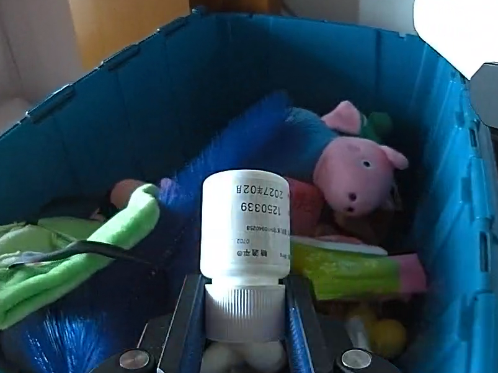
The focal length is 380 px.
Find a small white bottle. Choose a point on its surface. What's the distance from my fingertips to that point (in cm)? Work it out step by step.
Where the fingertips would meet: at (246, 285), depth ≈ 13.1 cm
Small white bottle: at (244, 203), depth ≈ 11.0 cm
Forward = object depth - fingertip depth = 11.0 - 13.1 = -2.1 cm
Right of the fingertips ≈ 0.0 cm
Down from the fingertips ≈ -3.0 cm
Total distance = √(forward² + right² + down²) = √((-2.1)² + 0.0² + (-3.0)²) = 3.7 cm
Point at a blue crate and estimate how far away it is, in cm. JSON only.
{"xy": [154, 103], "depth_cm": 46.9}
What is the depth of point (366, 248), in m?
0.271
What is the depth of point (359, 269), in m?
0.231
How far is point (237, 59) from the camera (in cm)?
58.6
